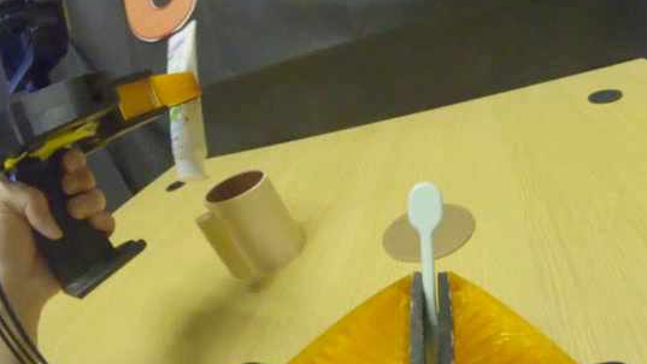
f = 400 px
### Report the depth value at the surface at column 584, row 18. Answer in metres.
approx. 0.448 m

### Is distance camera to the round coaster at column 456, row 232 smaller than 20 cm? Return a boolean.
false

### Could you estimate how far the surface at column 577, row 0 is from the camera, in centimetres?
approx. 43.5 cm

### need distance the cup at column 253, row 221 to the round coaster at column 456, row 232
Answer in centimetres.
approx. 18.4 cm

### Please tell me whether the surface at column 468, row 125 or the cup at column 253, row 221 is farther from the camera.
the surface at column 468, row 125

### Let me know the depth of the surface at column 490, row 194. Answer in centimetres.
approx. 35.1 cm

